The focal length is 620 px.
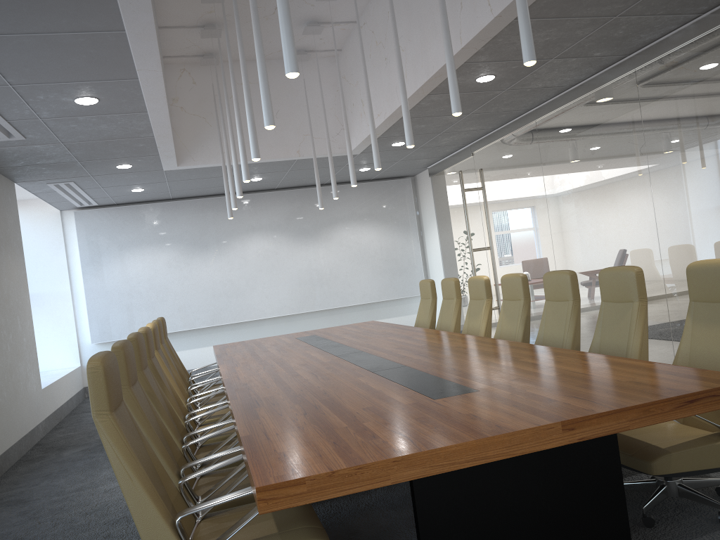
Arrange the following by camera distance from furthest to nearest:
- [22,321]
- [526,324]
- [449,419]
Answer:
[22,321] → [526,324] → [449,419]

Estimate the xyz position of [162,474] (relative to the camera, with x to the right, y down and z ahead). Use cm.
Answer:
(-100, 103, 315)

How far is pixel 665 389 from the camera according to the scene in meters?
2.85

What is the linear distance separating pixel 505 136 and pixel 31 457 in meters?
7.59

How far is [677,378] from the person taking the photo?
120 inches

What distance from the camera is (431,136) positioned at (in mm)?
9400

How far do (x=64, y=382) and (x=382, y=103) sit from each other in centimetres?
675

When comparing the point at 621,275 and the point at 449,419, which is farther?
the point at 621,275

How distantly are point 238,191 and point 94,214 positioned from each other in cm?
580

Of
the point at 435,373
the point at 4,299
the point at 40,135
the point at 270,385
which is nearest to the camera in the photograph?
the point at 435,373

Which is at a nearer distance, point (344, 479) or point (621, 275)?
point (344, 479)

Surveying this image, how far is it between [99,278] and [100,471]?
19.8 feet

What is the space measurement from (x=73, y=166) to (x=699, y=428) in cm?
769

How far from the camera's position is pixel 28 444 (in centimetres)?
767

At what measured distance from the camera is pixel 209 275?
12008mm

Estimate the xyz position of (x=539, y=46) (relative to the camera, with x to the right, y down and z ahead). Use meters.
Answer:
(1.70, -2.11, 5.89)

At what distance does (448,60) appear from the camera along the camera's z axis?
4.39 m

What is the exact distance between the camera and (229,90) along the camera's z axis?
9.27 m

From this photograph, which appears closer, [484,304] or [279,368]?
[279,368]

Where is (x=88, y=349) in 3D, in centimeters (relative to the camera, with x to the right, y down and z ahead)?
(-505, 149, 1161)

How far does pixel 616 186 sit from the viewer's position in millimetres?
7090

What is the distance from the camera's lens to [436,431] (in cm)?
268

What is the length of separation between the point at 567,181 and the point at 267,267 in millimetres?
6313
